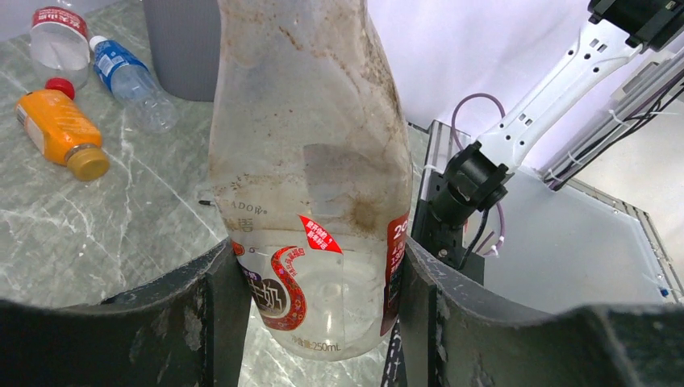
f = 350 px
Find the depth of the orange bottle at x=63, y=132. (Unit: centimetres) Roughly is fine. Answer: roughly 41 cm
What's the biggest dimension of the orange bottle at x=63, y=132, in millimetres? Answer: roughly 122 mm
